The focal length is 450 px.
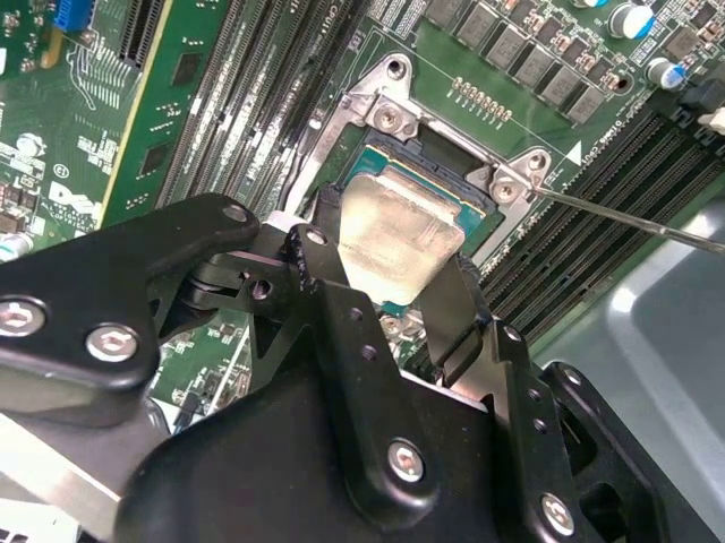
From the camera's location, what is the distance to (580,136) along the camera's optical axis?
0.473 feet

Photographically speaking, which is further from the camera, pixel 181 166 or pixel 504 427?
pixel 181 166

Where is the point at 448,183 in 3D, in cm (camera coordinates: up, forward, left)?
(2.9, 15.0, -2.9)

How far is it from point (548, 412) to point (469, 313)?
0.04m

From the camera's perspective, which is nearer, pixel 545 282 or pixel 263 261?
pixel 263 261

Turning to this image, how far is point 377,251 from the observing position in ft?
0.50

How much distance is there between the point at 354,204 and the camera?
142 mm

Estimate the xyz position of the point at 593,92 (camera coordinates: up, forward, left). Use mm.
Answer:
(52, 132, -69)

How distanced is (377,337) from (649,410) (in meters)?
0.12

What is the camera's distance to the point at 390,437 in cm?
6.4

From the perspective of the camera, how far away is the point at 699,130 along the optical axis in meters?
0.13

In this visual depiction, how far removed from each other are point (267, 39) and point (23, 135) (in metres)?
0.09

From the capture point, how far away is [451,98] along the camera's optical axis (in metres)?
0.14

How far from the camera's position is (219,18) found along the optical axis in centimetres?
12.1

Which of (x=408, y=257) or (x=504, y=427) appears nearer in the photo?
(x=504, y=427)

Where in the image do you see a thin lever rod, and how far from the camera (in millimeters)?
(634, 221), 111 millimeters

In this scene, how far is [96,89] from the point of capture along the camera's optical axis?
0.459 feet

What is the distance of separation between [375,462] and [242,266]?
57mm
